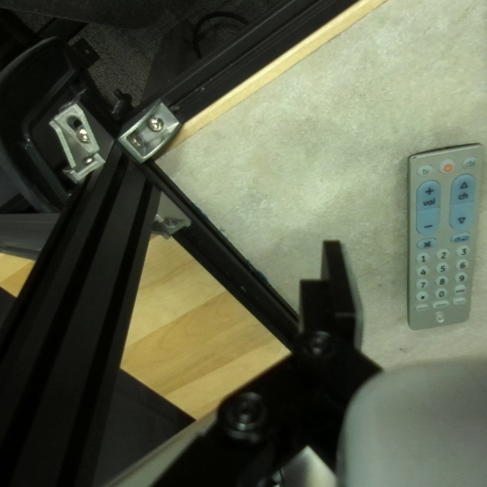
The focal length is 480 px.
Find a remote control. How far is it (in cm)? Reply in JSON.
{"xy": [444, 168], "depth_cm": 30.8}
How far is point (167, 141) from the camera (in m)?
0.289
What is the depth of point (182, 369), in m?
0.429
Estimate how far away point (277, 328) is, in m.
0.380
